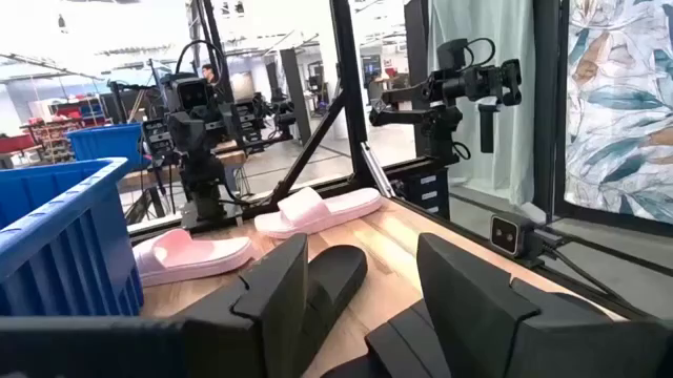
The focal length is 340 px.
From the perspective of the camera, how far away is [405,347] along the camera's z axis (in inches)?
10.79

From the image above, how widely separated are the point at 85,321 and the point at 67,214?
283mm

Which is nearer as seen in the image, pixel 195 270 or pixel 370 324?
pixel 370 324

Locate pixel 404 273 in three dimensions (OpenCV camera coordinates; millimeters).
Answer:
(88, 111, 461)

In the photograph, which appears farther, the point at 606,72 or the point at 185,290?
the point at 606,72

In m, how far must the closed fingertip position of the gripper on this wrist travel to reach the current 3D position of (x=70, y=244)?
0.286

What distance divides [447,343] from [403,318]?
0.228 metres

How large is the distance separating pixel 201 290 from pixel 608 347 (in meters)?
0.530

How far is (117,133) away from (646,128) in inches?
108.99

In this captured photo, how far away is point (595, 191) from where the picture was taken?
209.6 centimetres

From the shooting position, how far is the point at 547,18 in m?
2.053

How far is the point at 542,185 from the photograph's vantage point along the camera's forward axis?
2.540 m

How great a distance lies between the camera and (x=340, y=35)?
2.359 feet

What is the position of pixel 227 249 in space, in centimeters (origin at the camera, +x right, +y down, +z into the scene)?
(-18.0, 9.3, 55.0)

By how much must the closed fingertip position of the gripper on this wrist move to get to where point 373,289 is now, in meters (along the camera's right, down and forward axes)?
(0.035, 0.106, 0.328)

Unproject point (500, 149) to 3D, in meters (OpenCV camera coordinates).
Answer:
(1.393, -0.367, 2.934)

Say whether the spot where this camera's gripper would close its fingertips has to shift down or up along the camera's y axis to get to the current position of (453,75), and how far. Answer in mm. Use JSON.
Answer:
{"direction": "up", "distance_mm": 309}

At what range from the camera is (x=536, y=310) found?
6.0 cm

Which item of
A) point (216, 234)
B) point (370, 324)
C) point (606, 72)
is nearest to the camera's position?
point (370, 324)

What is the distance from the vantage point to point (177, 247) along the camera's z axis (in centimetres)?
56.1

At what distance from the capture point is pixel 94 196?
0.305m

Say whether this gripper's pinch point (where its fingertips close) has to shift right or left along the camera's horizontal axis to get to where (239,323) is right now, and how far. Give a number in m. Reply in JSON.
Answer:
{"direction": "left", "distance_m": 0.026}

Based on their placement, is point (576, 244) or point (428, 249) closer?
point (428, 249)

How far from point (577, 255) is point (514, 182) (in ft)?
2.890

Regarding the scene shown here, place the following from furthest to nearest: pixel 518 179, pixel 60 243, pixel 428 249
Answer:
1. pixel 518 179
2. pixel 60 243
3. pixel 428 249

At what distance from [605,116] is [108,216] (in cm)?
236.3

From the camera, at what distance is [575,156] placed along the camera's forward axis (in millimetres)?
2144
